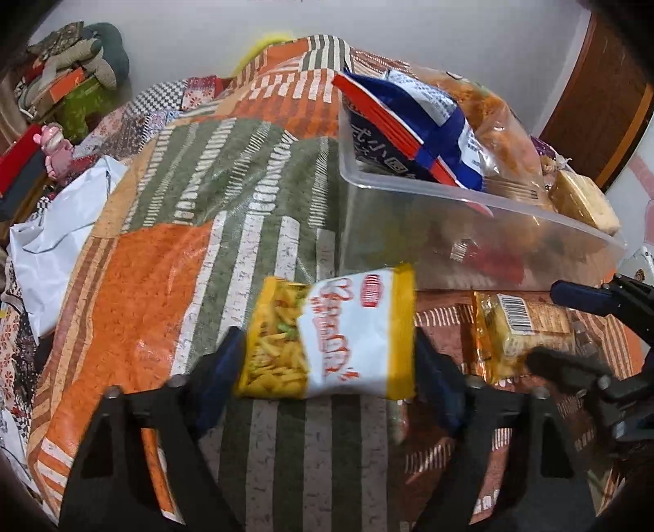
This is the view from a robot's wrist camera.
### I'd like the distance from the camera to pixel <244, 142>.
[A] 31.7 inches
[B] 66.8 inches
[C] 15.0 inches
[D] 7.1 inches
[D] 7.1 inches

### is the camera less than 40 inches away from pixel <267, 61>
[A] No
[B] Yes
[B] Yes

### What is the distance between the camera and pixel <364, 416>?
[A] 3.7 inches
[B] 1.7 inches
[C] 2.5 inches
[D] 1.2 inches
[A] 3.7 inches

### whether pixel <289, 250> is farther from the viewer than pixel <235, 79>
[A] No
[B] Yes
[A] No

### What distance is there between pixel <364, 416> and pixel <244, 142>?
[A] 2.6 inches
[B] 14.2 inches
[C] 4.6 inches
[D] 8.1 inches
[D] 8.1 inches

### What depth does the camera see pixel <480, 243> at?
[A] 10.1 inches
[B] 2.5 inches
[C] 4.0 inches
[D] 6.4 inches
[C] 4.0 inches

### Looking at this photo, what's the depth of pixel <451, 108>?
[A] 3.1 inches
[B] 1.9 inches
[A] 3.1 inches

